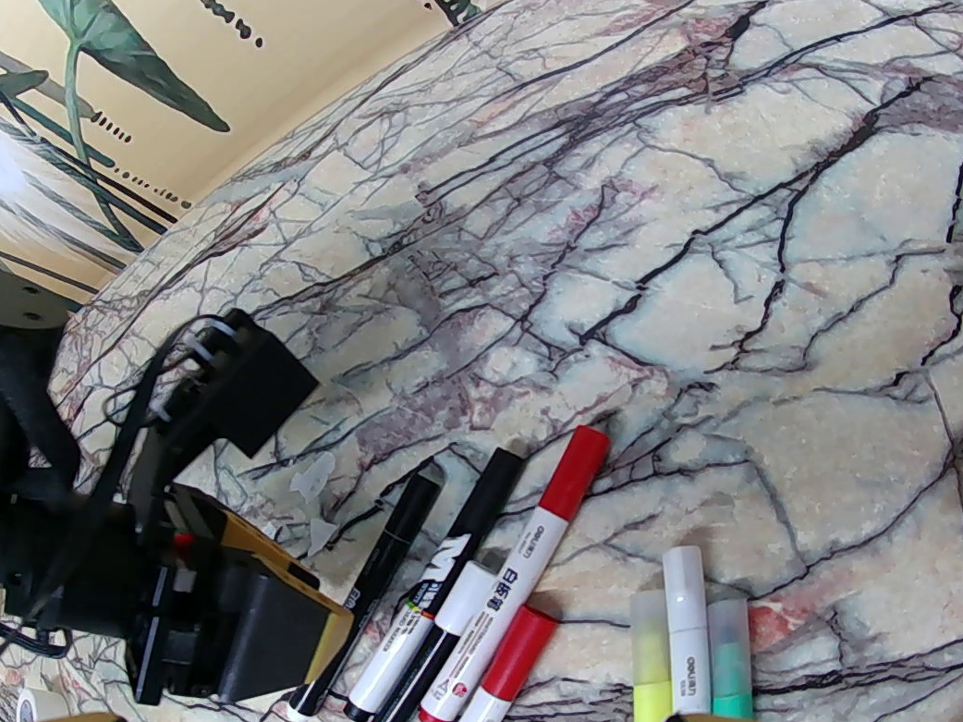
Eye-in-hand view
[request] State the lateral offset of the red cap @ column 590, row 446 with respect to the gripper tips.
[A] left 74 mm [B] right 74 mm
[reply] B
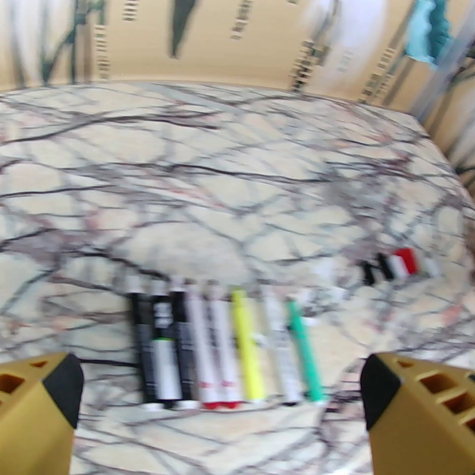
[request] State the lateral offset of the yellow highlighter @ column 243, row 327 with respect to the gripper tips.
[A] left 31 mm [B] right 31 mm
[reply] B
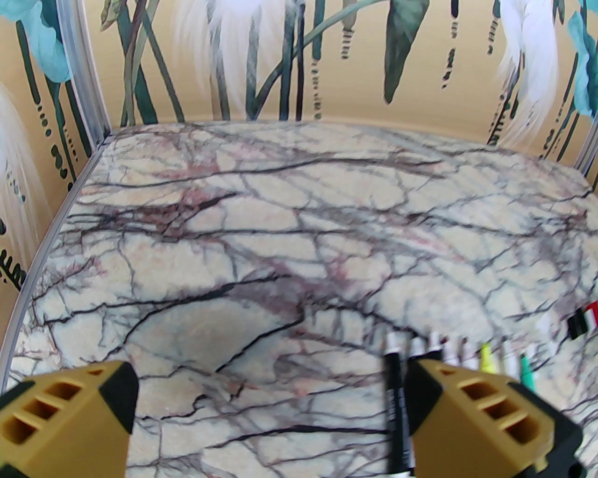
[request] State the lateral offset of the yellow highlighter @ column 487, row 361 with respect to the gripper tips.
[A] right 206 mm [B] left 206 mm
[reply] A
